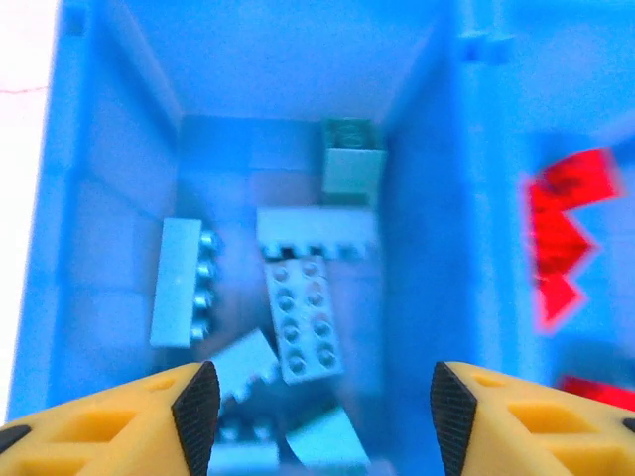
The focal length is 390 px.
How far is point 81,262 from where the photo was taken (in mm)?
130

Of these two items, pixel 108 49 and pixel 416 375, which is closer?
pixel 108 49

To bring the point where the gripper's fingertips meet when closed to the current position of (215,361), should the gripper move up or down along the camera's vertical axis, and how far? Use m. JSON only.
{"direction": "down", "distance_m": 0.025}

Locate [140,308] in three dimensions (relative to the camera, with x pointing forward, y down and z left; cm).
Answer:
(18.0, 3.3, 8.2)

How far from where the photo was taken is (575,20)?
0.519 ft

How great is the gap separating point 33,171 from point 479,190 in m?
0.244

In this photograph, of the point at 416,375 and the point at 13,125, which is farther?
the point at 13,125

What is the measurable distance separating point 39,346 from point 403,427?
15.6 centimetres

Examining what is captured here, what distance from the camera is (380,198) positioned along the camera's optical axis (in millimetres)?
242

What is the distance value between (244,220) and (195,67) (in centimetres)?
8.6

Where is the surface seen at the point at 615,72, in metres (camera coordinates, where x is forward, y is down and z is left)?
(0.189, -0.081, -0.146)

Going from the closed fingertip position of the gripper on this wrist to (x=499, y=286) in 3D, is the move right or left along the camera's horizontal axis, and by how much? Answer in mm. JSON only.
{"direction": "right", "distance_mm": 59}

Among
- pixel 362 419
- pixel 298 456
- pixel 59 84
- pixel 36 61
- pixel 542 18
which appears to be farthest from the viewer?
pixel 36 61

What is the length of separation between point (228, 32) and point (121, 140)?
6.5 centimetres

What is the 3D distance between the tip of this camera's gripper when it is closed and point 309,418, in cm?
12.1

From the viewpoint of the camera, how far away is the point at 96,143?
0.137 metres

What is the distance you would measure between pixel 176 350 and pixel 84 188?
4.38 inches

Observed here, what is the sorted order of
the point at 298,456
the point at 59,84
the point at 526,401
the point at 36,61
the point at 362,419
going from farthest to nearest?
the point at 36,61, the point at 362,419, the point at 298,456, the point at 59,84, the point at 526,401

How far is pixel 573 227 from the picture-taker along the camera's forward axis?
0.755 feet

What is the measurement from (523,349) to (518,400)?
6.5 centimetres

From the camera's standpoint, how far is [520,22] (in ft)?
0.521

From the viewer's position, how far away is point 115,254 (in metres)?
0.154

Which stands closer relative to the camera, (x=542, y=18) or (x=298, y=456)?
(x=542, y=18)

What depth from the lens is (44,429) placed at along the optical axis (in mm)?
63

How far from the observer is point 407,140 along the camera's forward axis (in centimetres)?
20.1

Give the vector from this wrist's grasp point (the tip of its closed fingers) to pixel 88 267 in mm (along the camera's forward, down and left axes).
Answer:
(41, -25, 81)

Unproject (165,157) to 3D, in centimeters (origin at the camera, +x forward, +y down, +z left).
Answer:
(20.7, -4.3, 8.2)
